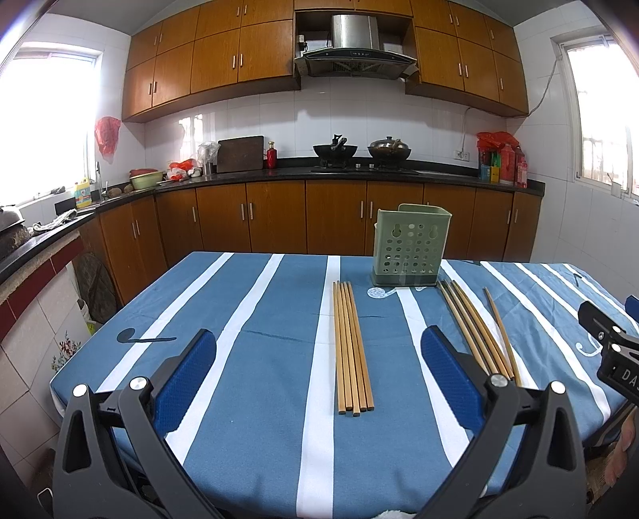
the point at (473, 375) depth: 68 millimetres
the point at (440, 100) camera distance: 1641 millimetres
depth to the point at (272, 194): 1495 millimetres
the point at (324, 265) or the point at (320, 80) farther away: The point at (320, 80)
